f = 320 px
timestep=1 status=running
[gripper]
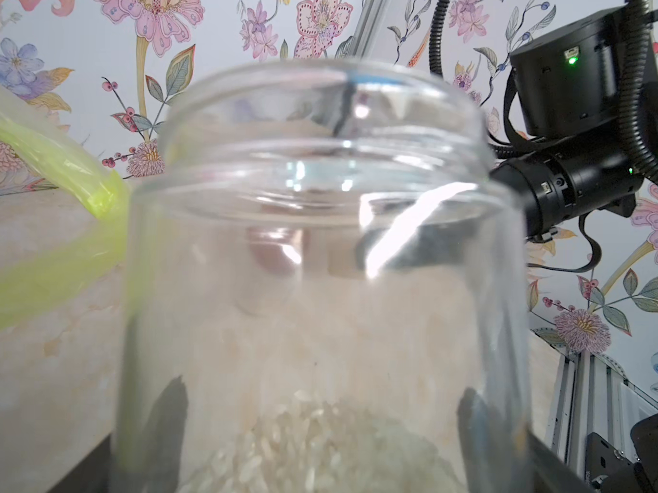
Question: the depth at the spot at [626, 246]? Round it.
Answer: Around 59 centimeters.

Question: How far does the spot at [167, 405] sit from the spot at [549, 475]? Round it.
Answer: Around 9 centimeters.

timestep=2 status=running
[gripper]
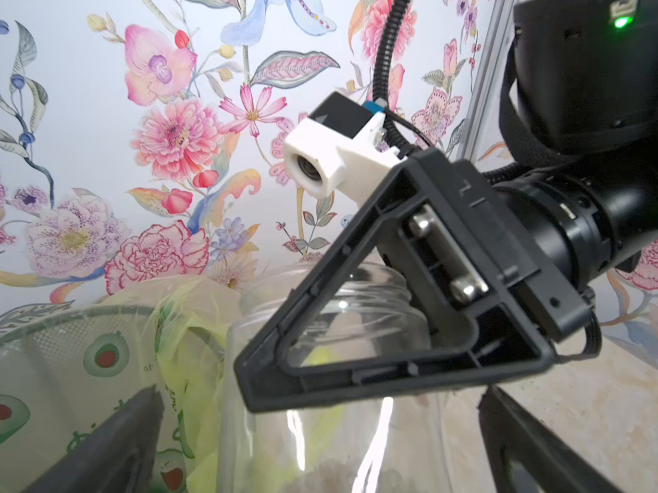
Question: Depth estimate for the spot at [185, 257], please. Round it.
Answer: Around 54 centimeters.

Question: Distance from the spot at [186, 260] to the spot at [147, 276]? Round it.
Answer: Around 6 centimeters.

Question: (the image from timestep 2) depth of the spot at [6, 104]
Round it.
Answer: Around 33 centimeters.

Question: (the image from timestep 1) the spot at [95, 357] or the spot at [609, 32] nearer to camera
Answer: The spot at [609, 32].

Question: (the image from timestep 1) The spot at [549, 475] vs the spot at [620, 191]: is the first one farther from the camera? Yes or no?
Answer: No.

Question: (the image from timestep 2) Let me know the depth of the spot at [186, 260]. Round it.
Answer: Around 54 centimeters.

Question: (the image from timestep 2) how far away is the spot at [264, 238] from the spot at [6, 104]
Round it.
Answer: Around 38 centimeters.

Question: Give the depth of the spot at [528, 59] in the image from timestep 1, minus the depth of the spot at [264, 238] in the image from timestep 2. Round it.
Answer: -41 centimeters.

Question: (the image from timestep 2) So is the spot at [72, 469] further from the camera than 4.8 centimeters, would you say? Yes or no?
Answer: Yes.

